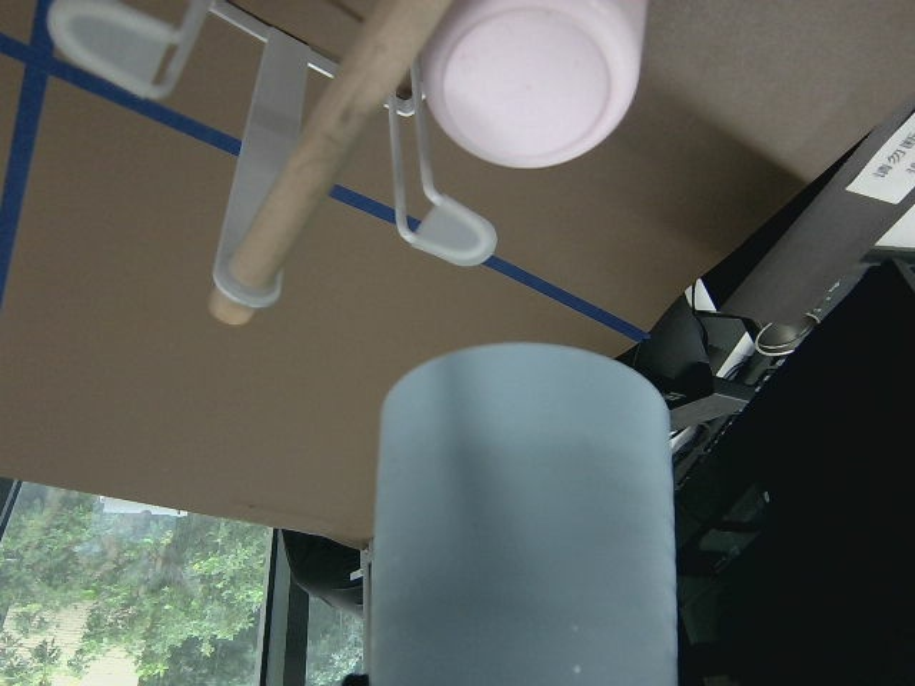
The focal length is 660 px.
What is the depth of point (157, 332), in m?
0.45
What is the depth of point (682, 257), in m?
0.44
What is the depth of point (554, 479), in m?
0.12
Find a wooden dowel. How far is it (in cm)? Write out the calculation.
Location: (392, 36)
Edges: (309, 117), (354, 146)
Apparent span = sqrt((354 - 309)**2 + (146 - 117)**2) = 54 px
Physical span ~ 1.2 cm
Distance from the camera = focal length * physical span / apparent span = 660 * 1.2 / 54 = 14.7 cm
